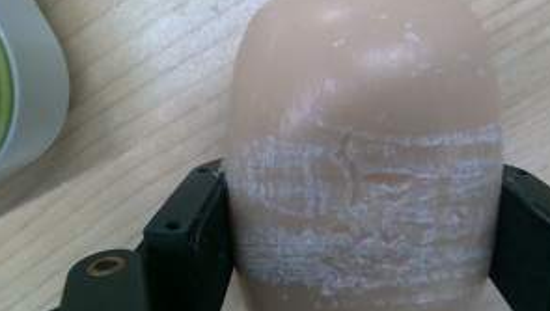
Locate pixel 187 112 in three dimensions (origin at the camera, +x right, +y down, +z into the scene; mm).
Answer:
(-22, -11, 108)

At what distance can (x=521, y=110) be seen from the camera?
99 millimetres

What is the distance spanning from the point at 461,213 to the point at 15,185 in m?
0.114

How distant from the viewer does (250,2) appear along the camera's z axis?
10.1 cm

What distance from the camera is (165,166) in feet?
0.365

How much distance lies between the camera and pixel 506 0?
0.312 feet

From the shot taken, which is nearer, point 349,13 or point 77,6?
point 349,13

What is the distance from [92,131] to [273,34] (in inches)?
2.51

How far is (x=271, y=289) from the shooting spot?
0.076 meters

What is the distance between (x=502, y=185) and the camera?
0.076 meters

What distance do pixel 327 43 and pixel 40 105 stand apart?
0.204 feet

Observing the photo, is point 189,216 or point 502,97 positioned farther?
point 502,97

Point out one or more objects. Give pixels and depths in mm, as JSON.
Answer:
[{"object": "peach oval soap bar", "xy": [362, 190], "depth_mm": 67}]

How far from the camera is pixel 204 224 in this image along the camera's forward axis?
7.0 centimetres

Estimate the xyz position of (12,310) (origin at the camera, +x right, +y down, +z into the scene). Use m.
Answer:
(-0.077, 0.046, 0.124)

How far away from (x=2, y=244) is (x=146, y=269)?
77 mm

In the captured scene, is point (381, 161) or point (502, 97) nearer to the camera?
point (381, 161)

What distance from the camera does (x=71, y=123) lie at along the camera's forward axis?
112 mm
